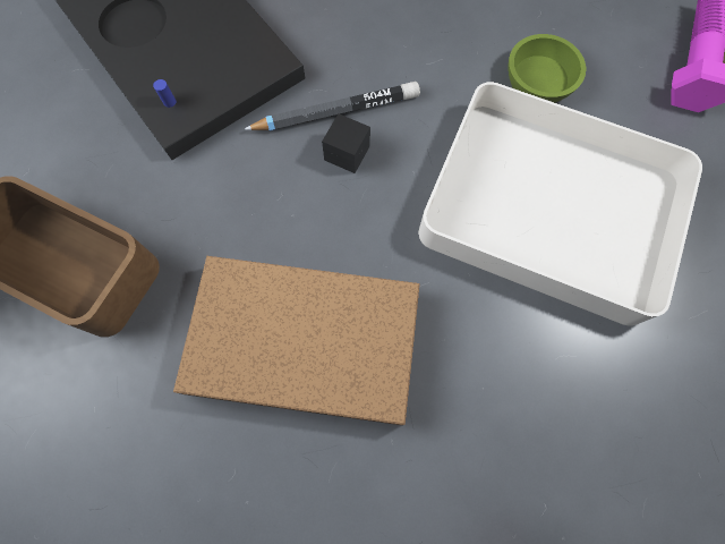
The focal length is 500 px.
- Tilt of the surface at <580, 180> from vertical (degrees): 90
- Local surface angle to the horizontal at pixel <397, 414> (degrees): 0
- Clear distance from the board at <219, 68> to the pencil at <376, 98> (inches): 0.5
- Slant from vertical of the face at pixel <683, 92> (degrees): 0
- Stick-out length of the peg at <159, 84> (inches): 0.6
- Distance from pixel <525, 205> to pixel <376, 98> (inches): 4.6
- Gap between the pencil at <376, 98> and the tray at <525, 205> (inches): 1.3
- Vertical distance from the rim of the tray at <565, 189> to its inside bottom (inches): 0.9
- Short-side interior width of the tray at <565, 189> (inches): 4.2
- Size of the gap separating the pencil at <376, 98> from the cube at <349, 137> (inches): 0.4
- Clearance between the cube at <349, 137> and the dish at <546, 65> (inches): 4.0
